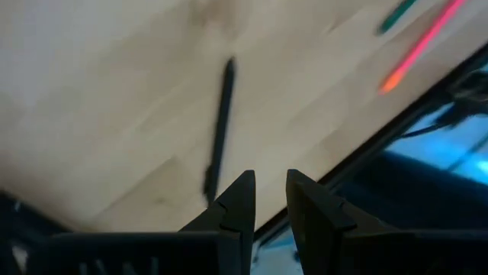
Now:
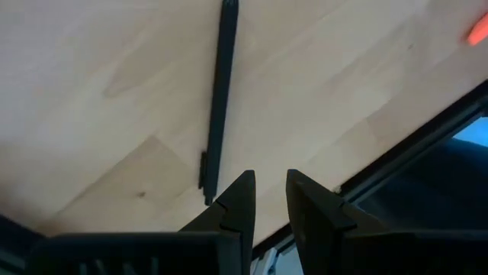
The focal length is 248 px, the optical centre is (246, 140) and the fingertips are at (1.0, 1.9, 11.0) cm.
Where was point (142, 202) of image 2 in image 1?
[162, 206]
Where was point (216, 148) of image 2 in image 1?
[217, 162]
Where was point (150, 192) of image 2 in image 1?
[168, 199]
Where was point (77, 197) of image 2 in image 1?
[111, 204]
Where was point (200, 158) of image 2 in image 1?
[206, 171]
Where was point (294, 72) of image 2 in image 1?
[273, 108]
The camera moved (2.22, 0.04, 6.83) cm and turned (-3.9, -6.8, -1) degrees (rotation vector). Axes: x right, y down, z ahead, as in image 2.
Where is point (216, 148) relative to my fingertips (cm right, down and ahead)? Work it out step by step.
In image 1: (217, 162)
Lens distortion: small
With the camera's turn undone = (217, 162) rotated by (3.9, 6.8, 1) degrees = (246, 145)
Disparity in x = 246 - 216 = 30 px
Pixels from centre = 246 - 246 = 0 px
Depth = (focal length * move right - pixels from centre * move ahead) / disparity = (248 * 2.22 - 0 * 6.83) / 30 = (550.56 - 0) / 30 = 550.56 / 30 = 18.4 cm
Right of the camera = (x - centre x) * depth / focal length = (216 - 246) * 18.4 / 248 = -2.2 cm
Down from the camera = (y - centre y) * depth / focal length = (148 - 140) * 18.4 / 248 = 0.6 cm
From the fingertips = (right, down, depth) - fingertips = (-2.2, 0.6, 18.4) - (1.0, 1.9, 11.0) = (-3.2, -1.3, 7.4) cm
Between the fingers? no
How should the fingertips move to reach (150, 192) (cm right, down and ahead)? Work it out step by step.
In image 1: (168, 199)
Lens distortion: small
With the camera's turn undone = (168, 199) rotated by (3.9, 6.8, 1) degrees = (199, 179)
Disparity in x = 199 - 150 = 49 px
Pixels from centre = 199 - 246 = -47 px
Depth = (focal length * move right - pixels from centre * move ahead) / disparity = (248 * 2.22 - (-47) * 6.83) / 49 = (550.56 - (-321.01)) / 49 = 871.57 / 49 = 17.8 cm
Right of the camera = (x - centre x) * depth / focal length = (150 - 246) * 17.8 / 248 = -6.9 cm
Down from the camera = (y - centre y) * depth / focal length = (192 - 140) * 17.8 / 248 = 3.7 cm
From the fingertips = (right, down, depth) - fingertips = (-6.9, 3.7, 17.8) - (1.0, 1.9, 11.0) = (-7.9, 1.8, 6.8) cm
Between the fingers? no
